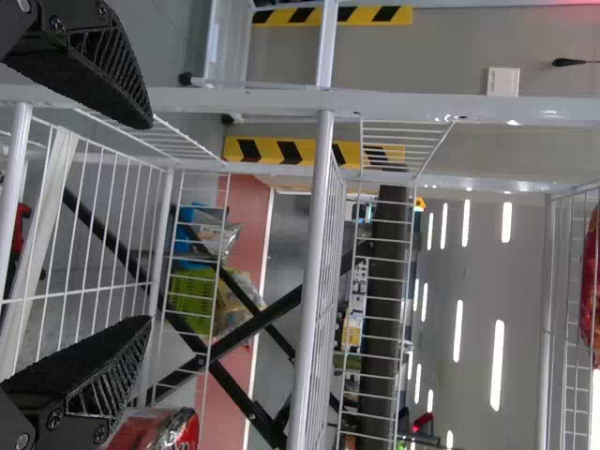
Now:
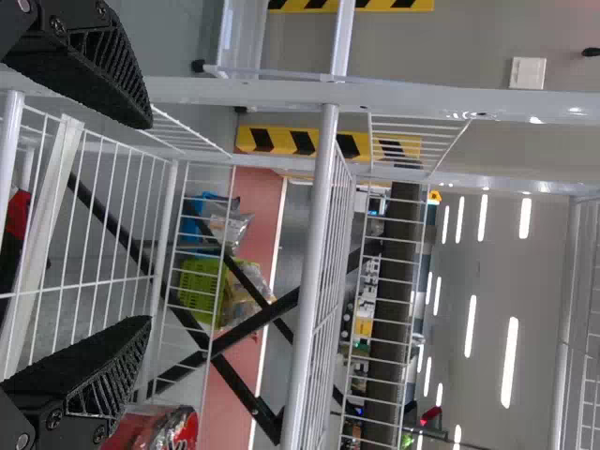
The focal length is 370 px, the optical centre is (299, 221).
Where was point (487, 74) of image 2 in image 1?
[464, 83]
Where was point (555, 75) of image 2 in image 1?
[528, 84]
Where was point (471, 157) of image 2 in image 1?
[452, 163]
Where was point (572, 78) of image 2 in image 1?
[544, 86]
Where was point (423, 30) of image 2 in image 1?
[402, 42]
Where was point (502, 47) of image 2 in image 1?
[477, 57]
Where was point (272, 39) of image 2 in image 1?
[257, 53]
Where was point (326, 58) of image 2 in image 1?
[311, 70]
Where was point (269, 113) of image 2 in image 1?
[254, 125]
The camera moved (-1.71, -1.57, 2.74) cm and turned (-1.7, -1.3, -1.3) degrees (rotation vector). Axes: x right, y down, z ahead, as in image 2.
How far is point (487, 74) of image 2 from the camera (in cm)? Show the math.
Match in image 1: (464, 83)
Lens distortion: small
With the camera's turn undone = (464, 83) rotated by (1.7, 1.3, 1.3) degrees = (479, 73)
Parallax in x = 479 - 487 = -8 px, too small to triangulate
Depth by eye ≈ 143.5 cm
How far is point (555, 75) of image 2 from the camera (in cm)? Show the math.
Match in image 1: (528, 84)
Lens distortion: small
With the camera's turn undone = (528, 84) rotated by (1.7, 1.3, 1.3) degrees = (546, 75)
Parallax in x = 546 - 555 = -9 px, too small to triangulate
Depth by eye ≈ 138.1 cm
